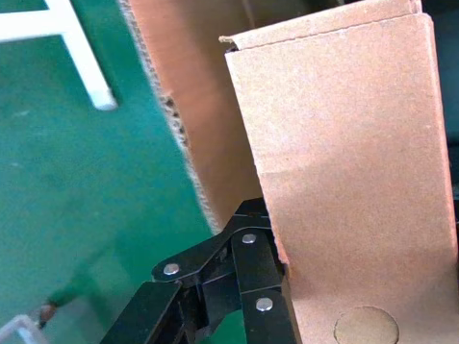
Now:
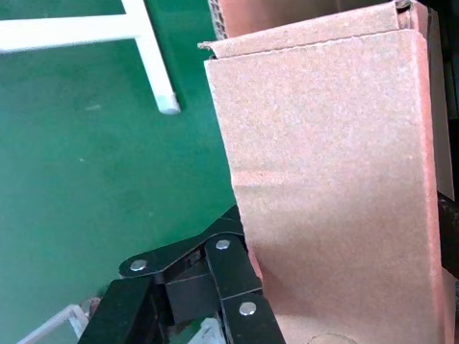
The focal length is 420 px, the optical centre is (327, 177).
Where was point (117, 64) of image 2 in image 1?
[44, 62]
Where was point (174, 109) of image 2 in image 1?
[111, 104]
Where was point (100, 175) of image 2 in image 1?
[36, 178]
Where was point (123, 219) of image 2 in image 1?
[66, 222]
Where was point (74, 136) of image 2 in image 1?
[3, 141]
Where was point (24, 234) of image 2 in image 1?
out of view
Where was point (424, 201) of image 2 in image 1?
moved
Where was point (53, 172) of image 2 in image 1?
out of view
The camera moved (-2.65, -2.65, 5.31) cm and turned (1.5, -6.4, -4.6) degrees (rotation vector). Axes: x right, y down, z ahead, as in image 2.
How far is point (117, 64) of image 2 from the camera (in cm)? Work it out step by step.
In image 1: (44, 62)
Lens distortion: small
With the camera's turn undone = (44, 62) rotated by (-1.5, 6.4, 4.6) degrees = (118, 62)
Disparity in y = 62 - 64 = -2 px, too small to triangulate
Depth by eye: about 146.5 cm
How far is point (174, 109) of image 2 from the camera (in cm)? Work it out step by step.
In image 1: (111, 104)
Lens distortion: small
With the camera's turn undone = (111, 104) rotated by (-1.5, 6.4, 4.6) degrees = (174, 104)
Disparity in y = 104 - 109 = -5 px, too small to triangulate
Depth by eye: about 147.1 cm
